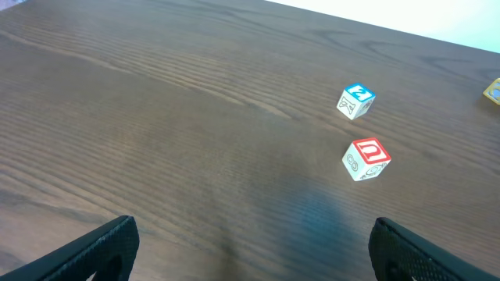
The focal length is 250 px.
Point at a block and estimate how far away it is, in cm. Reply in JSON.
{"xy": [367, 158], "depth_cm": 24.5}
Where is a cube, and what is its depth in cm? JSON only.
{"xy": [358, 97], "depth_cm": 30.7}
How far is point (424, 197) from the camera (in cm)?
25.8
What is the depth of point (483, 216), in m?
0.250
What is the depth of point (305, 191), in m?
0.250
